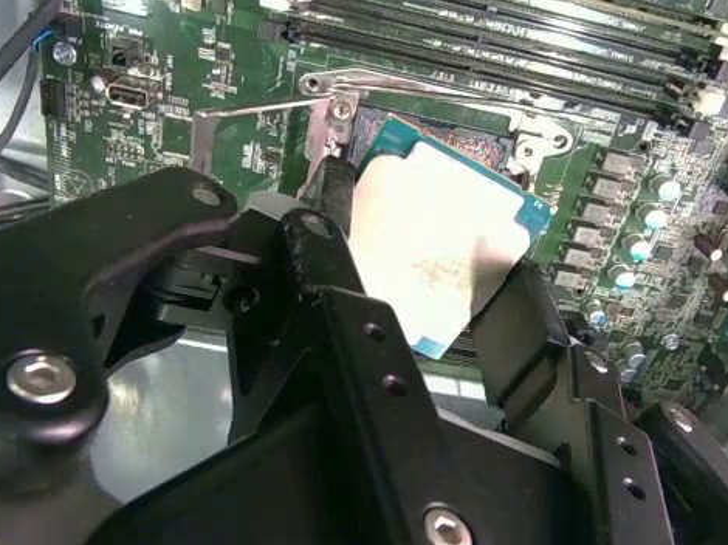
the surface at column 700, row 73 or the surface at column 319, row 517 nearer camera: The surface at column 319, row 517
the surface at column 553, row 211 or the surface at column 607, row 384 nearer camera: The surface at column 607, row 384
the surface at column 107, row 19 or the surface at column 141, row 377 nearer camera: The surface at column 107, row 19
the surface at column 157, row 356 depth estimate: 10 inches
